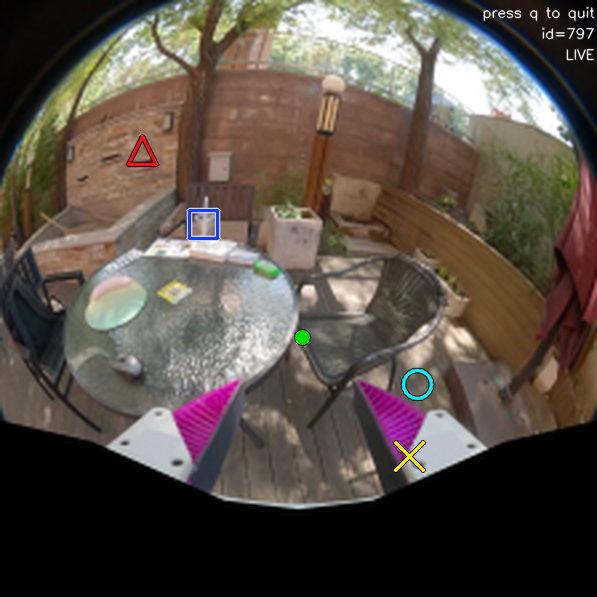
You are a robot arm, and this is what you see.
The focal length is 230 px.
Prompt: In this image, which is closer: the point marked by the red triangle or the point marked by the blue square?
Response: The point marked by the blue square is the nearer one.

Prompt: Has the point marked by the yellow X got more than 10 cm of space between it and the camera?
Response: No

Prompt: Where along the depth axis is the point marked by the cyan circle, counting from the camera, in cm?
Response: 136 cm, roughly.

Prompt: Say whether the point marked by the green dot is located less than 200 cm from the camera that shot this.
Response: Yes

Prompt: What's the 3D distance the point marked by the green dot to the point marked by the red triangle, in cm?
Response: Approximately 362 cm.

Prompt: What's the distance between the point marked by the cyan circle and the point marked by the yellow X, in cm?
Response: About 159 cm, straight-line.

